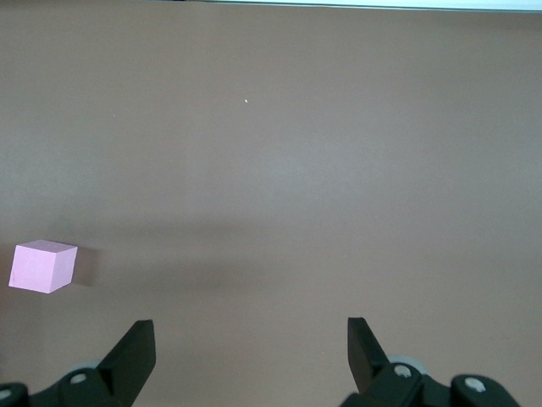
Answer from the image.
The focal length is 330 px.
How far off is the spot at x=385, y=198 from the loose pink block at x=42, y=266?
55.5 centimeters

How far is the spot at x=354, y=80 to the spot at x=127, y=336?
53.7 centimeters

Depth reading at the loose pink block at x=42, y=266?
48.6 centimeters

